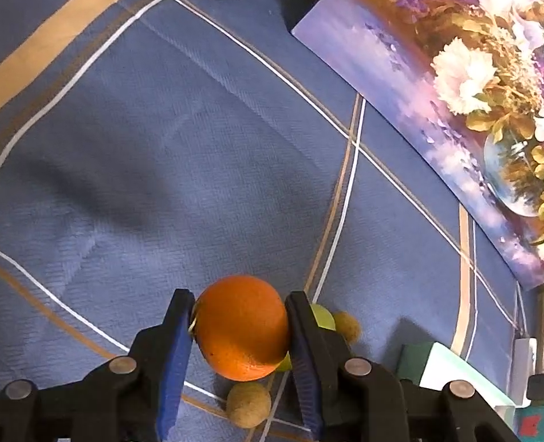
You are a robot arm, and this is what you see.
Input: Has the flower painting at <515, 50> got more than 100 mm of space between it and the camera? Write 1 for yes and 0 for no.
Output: 1
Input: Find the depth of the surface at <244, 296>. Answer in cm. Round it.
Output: 10 cm
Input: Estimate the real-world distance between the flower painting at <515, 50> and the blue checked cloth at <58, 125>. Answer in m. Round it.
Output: 0.38 m
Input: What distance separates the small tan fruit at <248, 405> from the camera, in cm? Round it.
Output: 16 cm
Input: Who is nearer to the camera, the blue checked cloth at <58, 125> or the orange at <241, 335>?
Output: the orange
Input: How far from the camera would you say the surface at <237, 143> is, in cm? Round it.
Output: 22 cm
